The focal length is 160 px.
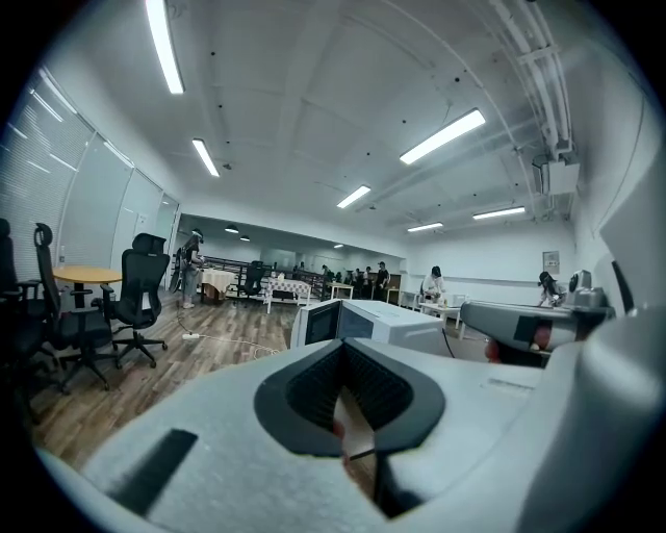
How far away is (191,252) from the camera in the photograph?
2530mm

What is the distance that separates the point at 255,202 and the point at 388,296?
18.922 feet

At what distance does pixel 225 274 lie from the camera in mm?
2978

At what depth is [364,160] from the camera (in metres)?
3.09

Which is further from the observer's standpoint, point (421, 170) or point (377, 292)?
point (377, 292)

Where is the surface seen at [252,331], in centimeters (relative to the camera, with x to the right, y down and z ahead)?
(-140.6, 112.9, 228.1)

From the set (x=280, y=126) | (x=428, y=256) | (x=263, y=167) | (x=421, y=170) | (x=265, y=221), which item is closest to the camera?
(x=280, y=126)

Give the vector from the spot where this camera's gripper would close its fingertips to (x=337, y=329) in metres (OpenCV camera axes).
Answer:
(-0.009, 0.311, 0.712)

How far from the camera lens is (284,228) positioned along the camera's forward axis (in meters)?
4.46

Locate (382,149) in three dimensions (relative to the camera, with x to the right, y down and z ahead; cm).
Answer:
(88.8, -227.3, 267.2)

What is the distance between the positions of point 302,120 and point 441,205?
13.351 ft

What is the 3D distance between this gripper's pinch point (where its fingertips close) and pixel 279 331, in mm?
2863

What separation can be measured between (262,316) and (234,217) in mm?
2891

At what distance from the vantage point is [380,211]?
16.568 feet

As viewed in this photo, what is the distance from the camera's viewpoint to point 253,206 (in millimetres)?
4056

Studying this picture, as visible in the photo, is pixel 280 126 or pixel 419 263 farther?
pixel 419 263

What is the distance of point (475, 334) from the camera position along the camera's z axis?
2926mm

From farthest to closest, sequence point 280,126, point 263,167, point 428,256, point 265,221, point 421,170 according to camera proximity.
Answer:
point 428,256
point 265,221
point 263,167
point 421,170
point 280,126

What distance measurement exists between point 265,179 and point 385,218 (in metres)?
4.15

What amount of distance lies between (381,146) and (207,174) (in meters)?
4.64

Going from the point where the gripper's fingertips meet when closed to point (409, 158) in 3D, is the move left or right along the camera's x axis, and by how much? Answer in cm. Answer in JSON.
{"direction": "right", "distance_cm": 98.4}

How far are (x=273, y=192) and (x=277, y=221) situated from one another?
0.90m

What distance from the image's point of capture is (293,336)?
0.52 m

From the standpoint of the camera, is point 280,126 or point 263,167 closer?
point 280,126

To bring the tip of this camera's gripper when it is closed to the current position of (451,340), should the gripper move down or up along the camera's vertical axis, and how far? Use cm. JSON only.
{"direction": "down", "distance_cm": 56.9}

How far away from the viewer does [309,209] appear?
4.74 m

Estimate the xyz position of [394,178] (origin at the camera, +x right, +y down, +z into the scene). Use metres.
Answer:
(1.390, -2.067, 3.441)
